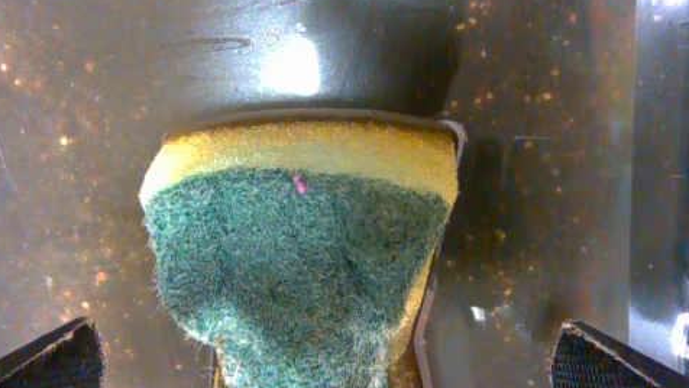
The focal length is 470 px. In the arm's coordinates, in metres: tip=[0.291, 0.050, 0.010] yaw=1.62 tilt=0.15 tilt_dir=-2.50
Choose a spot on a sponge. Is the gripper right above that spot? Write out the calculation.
Sponge: at (296, 207)
Going straight down, the gripper lands at: (324, 344)
Offset right in the image ≈ -0.004 m
Offset up in the image ≈ 0.032 m
Image right, in the arm's axes = (cos(yaw), sin(yaw)) = (cos(1.62), sin(1.62)) = (-0.049, 0.999)
Image up, in the arm's axes = (-sin(yaw), cos(yaw)) = (-0.999, -0.049)
Move = offset right × image right + offset up × image up = -0.004 × (-0.049, 0.999) + 0.032 × (-0.999, -0.049) = (-0.032, -0.006) m
New position = tip + move = (0.291, 0.050) + (-0.032, -0.006) = (0.259, 0.044) m
Length of the move = √((-0.032)² + (-0.006)²) = 0.033 m
Lined up (within 0.02 m)? 0.033 ≥ 0.02, so no
